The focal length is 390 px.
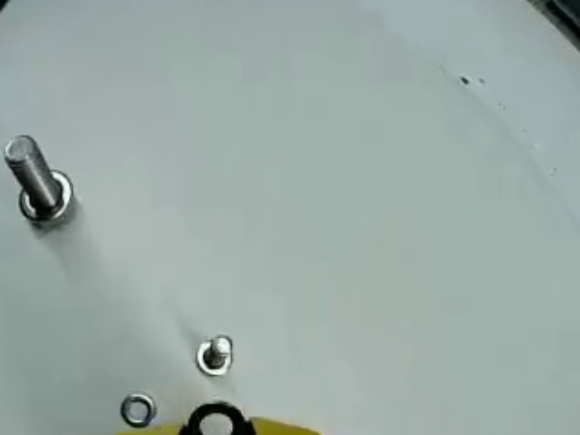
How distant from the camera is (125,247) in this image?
21.6cm

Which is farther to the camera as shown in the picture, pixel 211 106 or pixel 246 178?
pixel 211 106

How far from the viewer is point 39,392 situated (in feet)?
0.54

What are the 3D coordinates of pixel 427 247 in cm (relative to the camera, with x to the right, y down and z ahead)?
(10.2, 2.0, 27.2)

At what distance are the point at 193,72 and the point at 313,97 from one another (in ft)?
0.33

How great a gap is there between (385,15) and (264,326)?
15.44 inches

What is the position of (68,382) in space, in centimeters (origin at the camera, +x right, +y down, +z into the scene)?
(-11.8, 9.2, 17.2)

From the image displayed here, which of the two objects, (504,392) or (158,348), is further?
(504,392)

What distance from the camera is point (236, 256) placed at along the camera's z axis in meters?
0.23

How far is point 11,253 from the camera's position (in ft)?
0.64

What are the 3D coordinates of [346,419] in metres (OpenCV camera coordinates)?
(0.039, 0.116, 0.204)

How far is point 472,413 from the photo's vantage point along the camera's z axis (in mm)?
225

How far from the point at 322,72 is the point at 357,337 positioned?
0.23 m

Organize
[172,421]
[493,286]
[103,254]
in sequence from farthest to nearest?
[493,286] > [103,254] > [172,421]

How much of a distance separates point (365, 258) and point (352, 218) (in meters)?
0.03

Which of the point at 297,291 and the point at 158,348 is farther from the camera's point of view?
the point at 297,291

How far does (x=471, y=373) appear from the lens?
0.24 meters

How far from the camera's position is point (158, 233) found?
226 millimetres

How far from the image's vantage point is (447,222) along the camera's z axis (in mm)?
289

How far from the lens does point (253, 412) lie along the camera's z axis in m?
0.19

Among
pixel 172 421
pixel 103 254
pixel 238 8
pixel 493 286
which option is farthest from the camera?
pixel 238 8

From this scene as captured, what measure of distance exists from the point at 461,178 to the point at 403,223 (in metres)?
0.09

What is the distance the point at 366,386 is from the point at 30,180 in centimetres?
22.8
